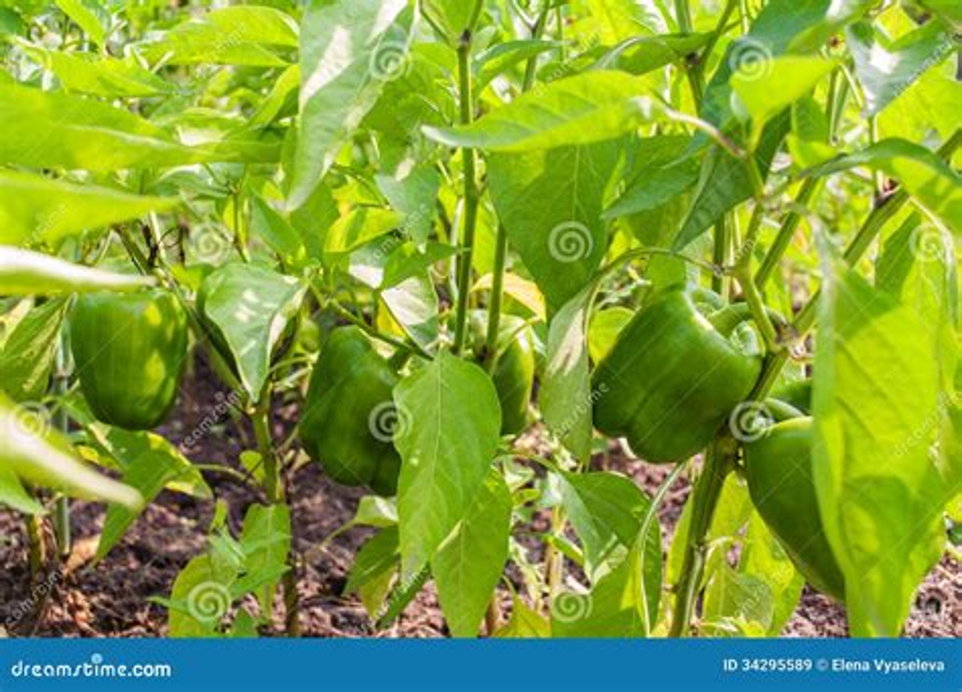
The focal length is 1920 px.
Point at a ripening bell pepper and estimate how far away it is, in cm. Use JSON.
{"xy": [792, 500], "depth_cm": 100.2}
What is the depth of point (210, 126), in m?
1.122
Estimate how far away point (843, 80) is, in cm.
105.4
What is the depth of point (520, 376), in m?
1.169
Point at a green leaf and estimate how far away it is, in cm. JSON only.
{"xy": [875, 447], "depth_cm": 82.8}
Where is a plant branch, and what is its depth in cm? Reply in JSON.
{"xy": [467, 189], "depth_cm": 108.1}
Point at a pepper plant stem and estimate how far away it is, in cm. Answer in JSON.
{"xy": [502, 230], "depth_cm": 109.2}
